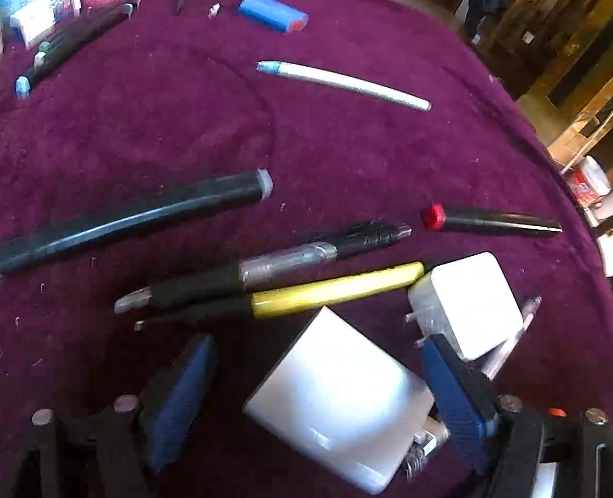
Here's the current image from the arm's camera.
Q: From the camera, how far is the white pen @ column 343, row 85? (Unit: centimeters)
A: 23.0
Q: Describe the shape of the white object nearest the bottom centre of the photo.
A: It is a squarish block with flat sides and slightly rounded corners.
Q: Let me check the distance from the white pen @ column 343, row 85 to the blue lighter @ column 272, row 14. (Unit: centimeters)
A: 12.3
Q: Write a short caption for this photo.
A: Gripper above pens and white blocks on a purple cloth
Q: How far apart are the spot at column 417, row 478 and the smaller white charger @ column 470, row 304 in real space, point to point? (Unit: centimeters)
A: 8.6
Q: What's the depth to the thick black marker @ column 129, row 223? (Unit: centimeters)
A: 12.5
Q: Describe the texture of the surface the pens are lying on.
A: It looks like soft, velvety fabric with bits of lint on it.
